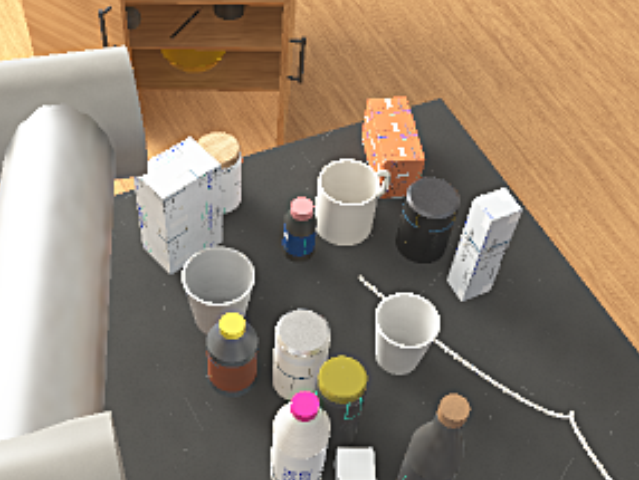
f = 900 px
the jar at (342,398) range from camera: 99.8 centimeters
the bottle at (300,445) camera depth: 96.7 centimeters
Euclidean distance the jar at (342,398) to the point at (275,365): 13.3 centimeters
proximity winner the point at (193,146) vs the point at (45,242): the point at (45,242)
